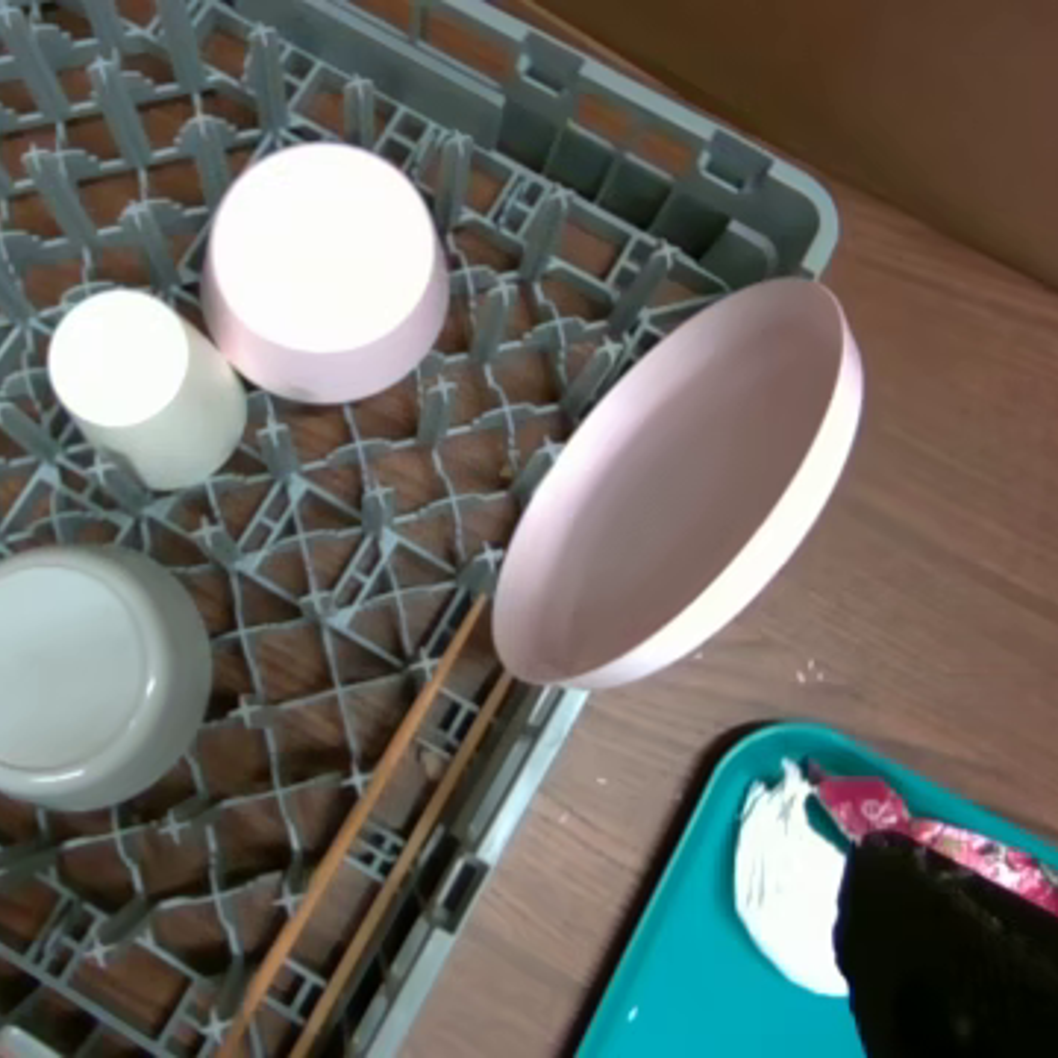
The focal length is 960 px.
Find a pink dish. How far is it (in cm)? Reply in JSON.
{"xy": [689, 486], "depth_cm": 38.7}
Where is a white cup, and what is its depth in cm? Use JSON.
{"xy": [69, 648], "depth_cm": 37.7}
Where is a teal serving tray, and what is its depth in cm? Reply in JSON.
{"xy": [700, 1000], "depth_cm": 45.0}
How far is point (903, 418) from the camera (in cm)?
50.8
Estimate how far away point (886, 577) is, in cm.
49.2
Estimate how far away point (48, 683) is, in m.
0.375
